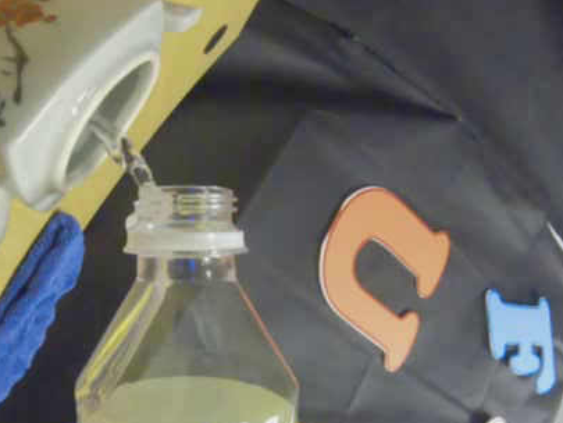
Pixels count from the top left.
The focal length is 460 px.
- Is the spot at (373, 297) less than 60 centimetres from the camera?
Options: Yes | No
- No
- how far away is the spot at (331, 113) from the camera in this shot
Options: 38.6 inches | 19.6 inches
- 38.6 inches
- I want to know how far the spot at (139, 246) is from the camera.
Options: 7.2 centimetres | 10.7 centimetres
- 10.7 centimetres
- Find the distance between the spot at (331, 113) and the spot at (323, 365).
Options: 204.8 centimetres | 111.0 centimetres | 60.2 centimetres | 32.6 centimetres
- 60.2 centimetres
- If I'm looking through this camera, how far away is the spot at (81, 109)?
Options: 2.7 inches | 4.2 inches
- 4.2 inches
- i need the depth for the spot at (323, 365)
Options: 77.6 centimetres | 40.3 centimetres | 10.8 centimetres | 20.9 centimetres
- 77.6 centimetres
